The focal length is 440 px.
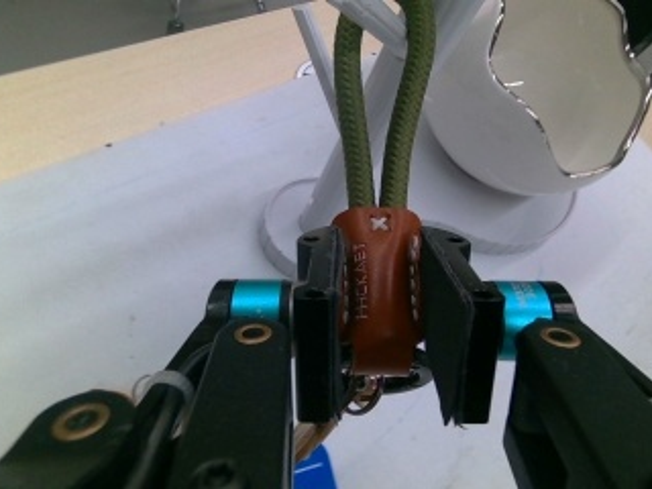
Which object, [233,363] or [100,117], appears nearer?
[233,363]

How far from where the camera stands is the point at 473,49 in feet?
0.702

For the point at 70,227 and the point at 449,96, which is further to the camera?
the point at 449,96

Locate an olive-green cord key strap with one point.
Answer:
(377, 296)

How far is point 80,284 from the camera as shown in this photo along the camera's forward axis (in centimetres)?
20.2

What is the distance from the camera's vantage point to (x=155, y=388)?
0.207 feet

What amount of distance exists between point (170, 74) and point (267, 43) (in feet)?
0.266

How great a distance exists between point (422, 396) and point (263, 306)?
0.555 ft

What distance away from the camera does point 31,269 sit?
0.652 ft

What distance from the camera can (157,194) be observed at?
0.762 ft

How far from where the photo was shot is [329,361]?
3.07 inches

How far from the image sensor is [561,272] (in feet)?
0.962

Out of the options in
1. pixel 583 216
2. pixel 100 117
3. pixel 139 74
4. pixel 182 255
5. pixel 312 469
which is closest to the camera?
pixel 312 469

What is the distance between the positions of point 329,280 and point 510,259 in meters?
0.237

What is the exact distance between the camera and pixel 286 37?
13.36 inches

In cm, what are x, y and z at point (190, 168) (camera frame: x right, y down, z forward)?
(-7.5, -4.2, 24.5)

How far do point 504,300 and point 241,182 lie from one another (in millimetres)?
199

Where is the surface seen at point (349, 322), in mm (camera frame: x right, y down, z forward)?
(5, 16, 92)
